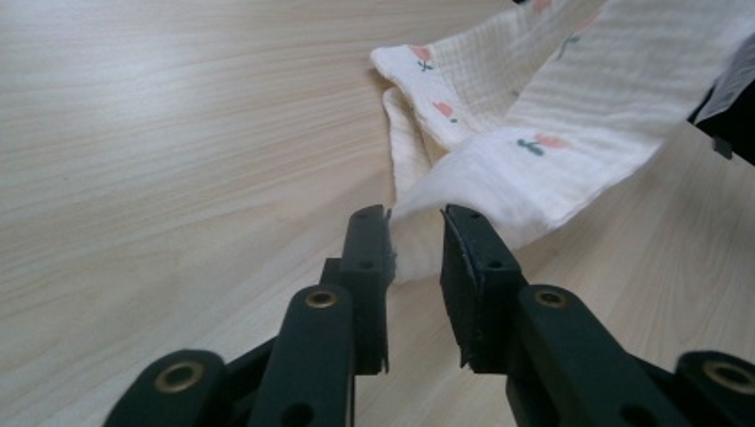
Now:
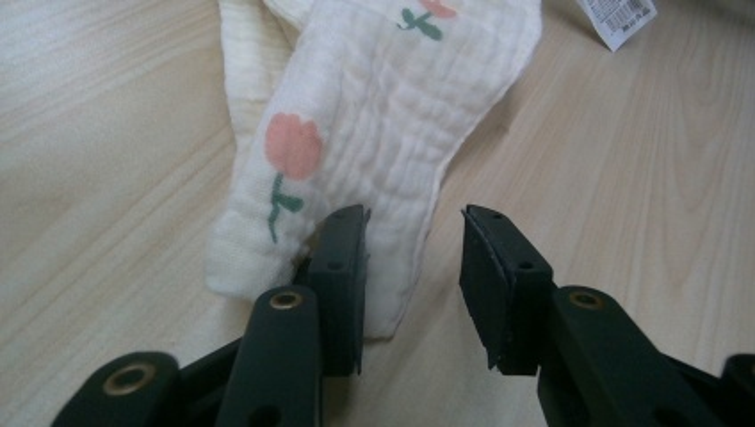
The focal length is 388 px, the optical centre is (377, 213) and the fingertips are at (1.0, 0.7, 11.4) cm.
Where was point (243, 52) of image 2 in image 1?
[403, 150]
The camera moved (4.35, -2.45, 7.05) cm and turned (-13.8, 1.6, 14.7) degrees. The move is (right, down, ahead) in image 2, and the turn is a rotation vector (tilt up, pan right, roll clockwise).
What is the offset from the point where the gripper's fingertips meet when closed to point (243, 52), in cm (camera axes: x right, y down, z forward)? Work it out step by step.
Same point in image 1: (403, 150)
Lens distortion: small
Without the rotation = (403, 150) rotated by (13.8, -1.6, -14.7) degrees = (363, 46)
Shift in x = 363 − 243 = 120 px
Pixels from centre = 363 − 377 = -14 px
Depth = (focal length × move right − pixels from centre × move ahead) ÷ shift = (388 × 4.35 − (-14) × 7.05) ÷ 120 = (1687.8 − (-98.7)) ÷ 120 = 1786.5 ÷ 120 = 14.9 cm
Right of the camera = (x − centre x) × depth ÷ focal length = (243 − 377) × 14.9 ÷ 388 = -5.1 cm
Down from the camera = (y − centre y) × depth ÷ focal length = (52 − 213) × 14.9 ÷ 388 = -6.2 cm
From the fingertips = (right, down, depth) − fingertips = (-5.1, -6.2, 14.9) − (1.0, 0.7, 11.4) = (-6.1, -6.9, 3.5) cm
Between the fingers? no
